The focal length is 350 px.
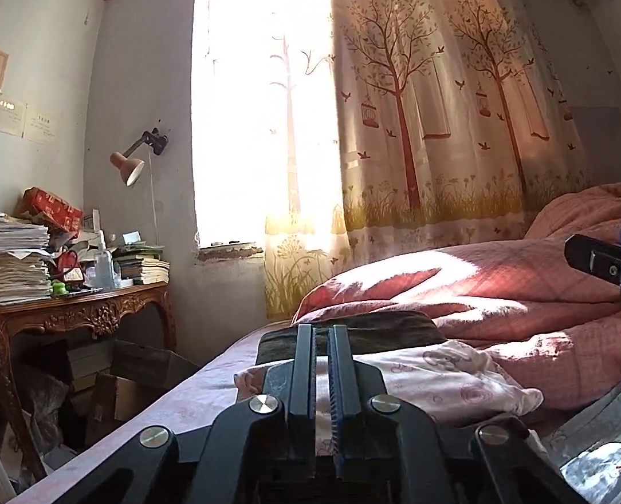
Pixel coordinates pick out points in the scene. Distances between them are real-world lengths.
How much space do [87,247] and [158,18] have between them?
1.334 m

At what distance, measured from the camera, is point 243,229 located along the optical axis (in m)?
1.462

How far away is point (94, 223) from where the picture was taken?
4.889ft

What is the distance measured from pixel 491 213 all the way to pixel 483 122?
0.359m

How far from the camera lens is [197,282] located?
1.458 meters

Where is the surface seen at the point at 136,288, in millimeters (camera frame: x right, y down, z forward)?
(-637, 137, 1176)

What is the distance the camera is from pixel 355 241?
1.319m

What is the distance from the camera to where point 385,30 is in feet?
4.582

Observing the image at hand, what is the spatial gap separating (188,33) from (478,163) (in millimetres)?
1526

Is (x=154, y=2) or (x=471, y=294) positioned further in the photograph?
(x=154, y=2)

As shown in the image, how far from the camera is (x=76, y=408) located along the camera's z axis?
1029 mm

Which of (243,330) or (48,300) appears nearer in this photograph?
(48,300)

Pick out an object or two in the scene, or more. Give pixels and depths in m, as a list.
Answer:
- bed (187, 393): 0.690 m

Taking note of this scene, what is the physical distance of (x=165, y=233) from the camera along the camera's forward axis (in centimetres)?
147.5

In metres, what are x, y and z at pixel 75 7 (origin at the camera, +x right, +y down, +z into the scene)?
(-1.360, -1.389, 1.305)

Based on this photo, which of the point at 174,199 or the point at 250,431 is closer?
the point at 250,431

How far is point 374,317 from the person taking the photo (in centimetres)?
45.6

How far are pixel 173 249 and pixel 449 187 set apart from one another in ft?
3.872
